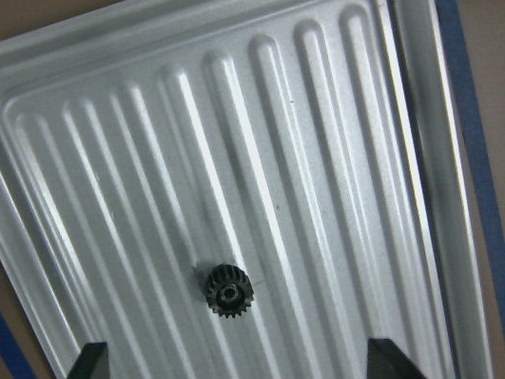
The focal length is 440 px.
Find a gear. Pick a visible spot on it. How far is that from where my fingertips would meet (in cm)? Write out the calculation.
Where the fingertips would meet: pixel (235, 351), depth ≈ 16.0 cm
Gear: pixel (229, 291), depth ≈ 20.0 cm
Forward = object depth - fingertip depth = 20.0 - 16.0 = 4.0 cm
Right of the fingertips ≈ 0.0 cm
Down from the fingertips ≈ -1.3 cm
Total distance = sqrt(forward^2 + right^2 + down^2) = sqrt(4.0^2 + 0.0^2 + (-1.3)^2) = 4.2 cm
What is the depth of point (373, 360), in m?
0.14
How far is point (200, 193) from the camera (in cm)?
19.6
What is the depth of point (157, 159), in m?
0.19
